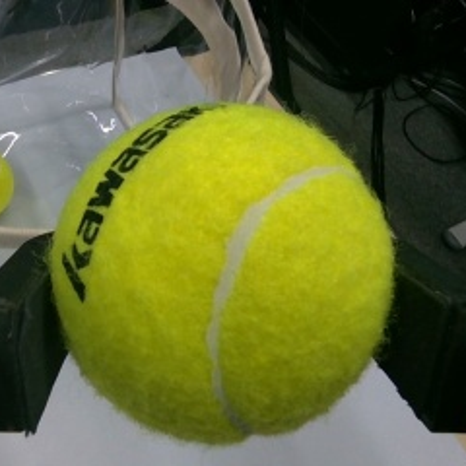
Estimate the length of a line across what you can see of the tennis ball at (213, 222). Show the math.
Real size: about 5.6 cm
Endpoints: (192, 108), (254, 432)
Apparent size = sqrt((254 - 192)^2 + (432 - 108)^2) = 330 px
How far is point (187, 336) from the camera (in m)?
0.063
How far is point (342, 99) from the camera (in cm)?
152.3
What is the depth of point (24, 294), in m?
0.072
